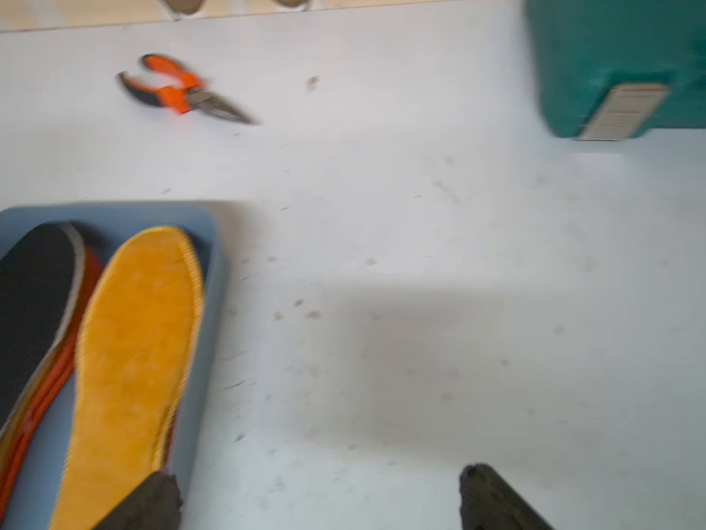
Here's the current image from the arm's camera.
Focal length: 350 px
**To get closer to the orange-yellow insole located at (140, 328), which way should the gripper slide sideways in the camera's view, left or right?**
Left

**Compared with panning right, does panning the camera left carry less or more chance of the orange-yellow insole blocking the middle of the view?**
More

